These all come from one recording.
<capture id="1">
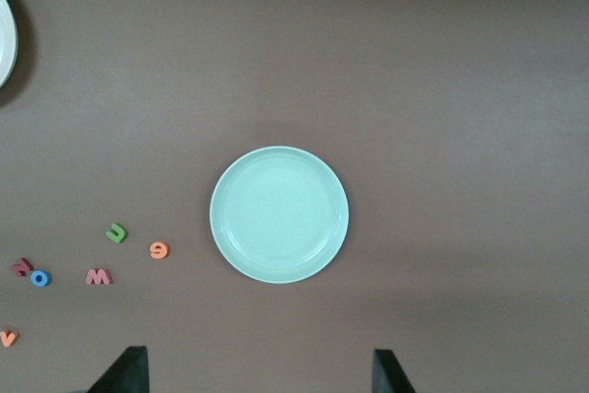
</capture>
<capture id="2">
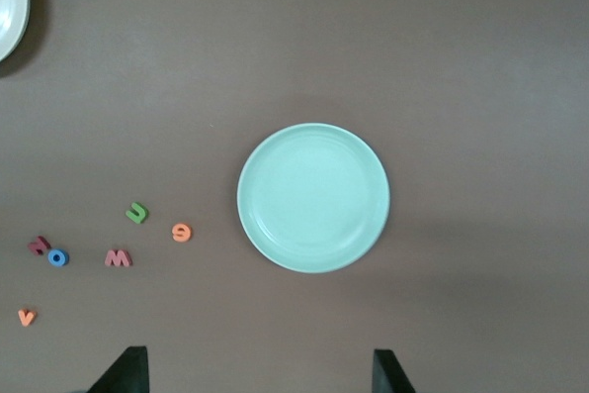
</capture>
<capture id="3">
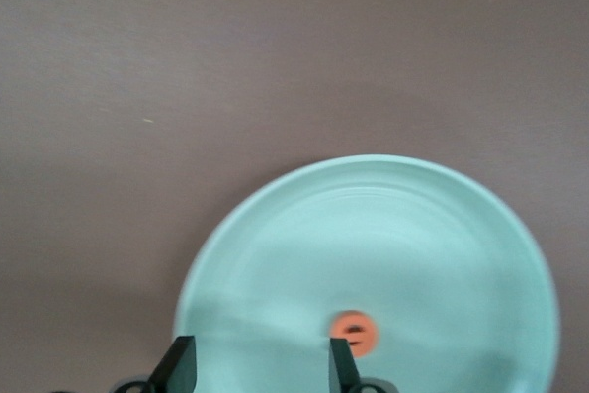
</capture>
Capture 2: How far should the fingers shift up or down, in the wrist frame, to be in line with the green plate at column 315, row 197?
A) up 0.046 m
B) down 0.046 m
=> A
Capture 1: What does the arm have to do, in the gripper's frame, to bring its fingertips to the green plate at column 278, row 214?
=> Right 0.000 m, up 0.019 m and forward 0.409 m
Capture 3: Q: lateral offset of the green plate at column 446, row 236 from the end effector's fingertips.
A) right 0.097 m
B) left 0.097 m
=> A
